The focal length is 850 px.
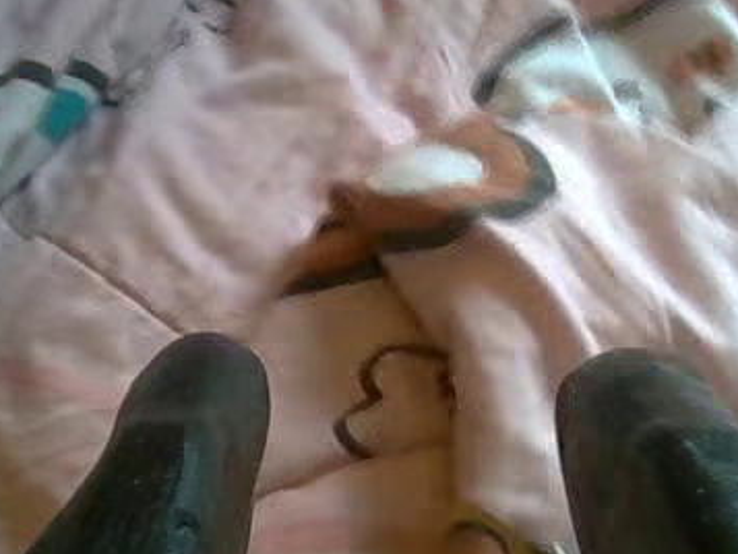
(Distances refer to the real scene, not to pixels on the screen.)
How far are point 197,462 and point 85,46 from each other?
1.114ft

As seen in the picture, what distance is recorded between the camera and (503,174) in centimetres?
29.2

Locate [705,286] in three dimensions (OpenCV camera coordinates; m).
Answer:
(0.108, 0.003, 0.269)

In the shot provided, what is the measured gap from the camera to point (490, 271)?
25.6 cm

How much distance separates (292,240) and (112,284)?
0.073m

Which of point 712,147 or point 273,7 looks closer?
point 712,147

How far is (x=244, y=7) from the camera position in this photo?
41.6 centimetres

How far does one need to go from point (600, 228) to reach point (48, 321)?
0.204 metres

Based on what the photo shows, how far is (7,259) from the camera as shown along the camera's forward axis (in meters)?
0.325

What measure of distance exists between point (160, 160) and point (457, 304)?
16.3 cm

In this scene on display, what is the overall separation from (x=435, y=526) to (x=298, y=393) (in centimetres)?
7.1

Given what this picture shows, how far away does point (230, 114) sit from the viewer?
1.232 ft

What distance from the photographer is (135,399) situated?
0.292ft

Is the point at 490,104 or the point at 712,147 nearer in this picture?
the point at 712,147

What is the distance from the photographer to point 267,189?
0.354m

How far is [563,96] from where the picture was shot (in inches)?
16.07

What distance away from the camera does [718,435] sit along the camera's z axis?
7.3cm

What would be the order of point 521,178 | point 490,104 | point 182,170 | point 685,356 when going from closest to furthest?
1. point 685,356
2. point 521,178
3. point 182,170
4. point 490,104

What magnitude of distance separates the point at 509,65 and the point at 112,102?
19.1cm

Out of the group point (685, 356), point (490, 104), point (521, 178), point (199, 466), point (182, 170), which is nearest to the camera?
point (199, 466)

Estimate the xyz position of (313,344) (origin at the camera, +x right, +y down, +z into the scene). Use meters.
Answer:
(-0.020, 0.025, 0.299)

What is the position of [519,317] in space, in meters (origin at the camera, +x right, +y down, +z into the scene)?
(0.044, 0.012, 0.246)
